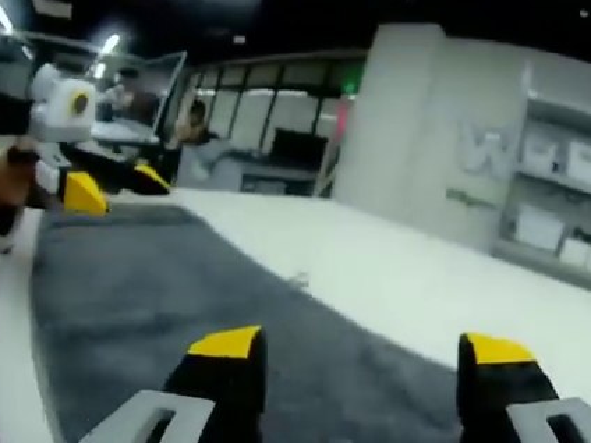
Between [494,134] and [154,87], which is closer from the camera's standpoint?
[154,87]

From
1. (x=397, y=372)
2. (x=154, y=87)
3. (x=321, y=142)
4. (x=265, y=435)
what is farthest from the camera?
(x=321, y=142)

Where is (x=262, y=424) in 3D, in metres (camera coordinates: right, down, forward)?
(-0.030, 0.139, 0.170)

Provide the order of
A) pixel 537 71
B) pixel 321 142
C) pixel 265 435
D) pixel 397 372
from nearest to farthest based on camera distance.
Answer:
pixel 265 435
pixel 397 372
pixel 537 71
pixel 321 142

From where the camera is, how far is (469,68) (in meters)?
2.218

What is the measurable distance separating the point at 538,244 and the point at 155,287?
92.80 inches

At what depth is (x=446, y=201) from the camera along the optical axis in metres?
2.464

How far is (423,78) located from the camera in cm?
235.4

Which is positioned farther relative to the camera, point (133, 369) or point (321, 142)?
point (321, 142)

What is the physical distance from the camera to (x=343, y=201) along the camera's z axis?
293.3 cm

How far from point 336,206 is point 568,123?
211.3 cm

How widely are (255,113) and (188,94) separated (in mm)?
1789

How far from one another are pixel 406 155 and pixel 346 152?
0.625m

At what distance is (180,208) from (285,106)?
3.933 meters

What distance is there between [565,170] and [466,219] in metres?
1.038

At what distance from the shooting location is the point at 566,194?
169.3 cm

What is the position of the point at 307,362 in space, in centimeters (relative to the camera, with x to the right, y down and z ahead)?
(0.6, 12.9, 24.9)

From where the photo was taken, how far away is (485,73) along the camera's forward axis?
83.25 inches

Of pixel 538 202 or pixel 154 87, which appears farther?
pixel 538 202

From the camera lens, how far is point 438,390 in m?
0.220

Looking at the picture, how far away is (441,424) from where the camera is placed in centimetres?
17.7

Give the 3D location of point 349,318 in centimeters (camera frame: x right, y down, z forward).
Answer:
(6.2, 12.0, 34.8)

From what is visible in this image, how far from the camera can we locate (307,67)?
3914 mm
